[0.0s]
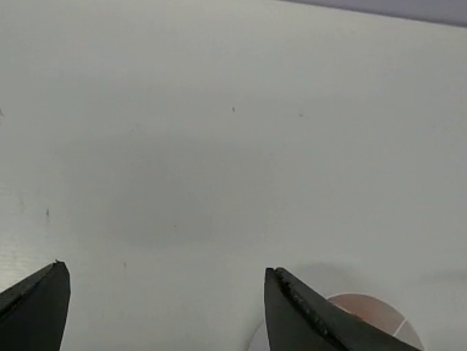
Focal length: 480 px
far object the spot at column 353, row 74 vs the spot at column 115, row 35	The spot at column 353, row 74
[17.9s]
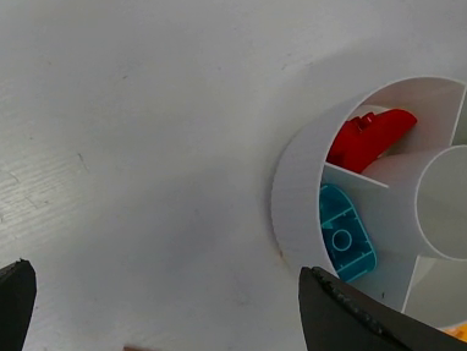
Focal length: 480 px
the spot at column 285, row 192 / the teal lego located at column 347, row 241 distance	50 millimeters
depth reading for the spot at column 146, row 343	324 millimeters
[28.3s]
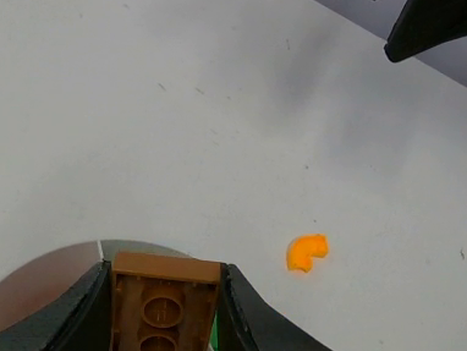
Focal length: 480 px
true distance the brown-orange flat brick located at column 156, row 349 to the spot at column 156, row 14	434 millimeters
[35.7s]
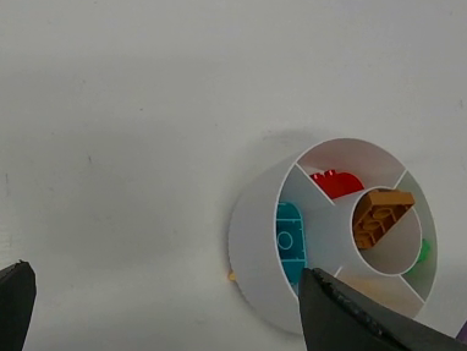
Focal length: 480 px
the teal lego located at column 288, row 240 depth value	357 millimeters
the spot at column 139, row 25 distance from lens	420 millimeters
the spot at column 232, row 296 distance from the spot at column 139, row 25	246 millimeters
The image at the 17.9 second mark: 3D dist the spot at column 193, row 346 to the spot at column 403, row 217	170 millimeters
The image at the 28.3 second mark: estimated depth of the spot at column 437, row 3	278 millimeters
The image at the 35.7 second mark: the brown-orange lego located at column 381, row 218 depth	347 millimeters
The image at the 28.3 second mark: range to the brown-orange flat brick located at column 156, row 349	145 millimeters
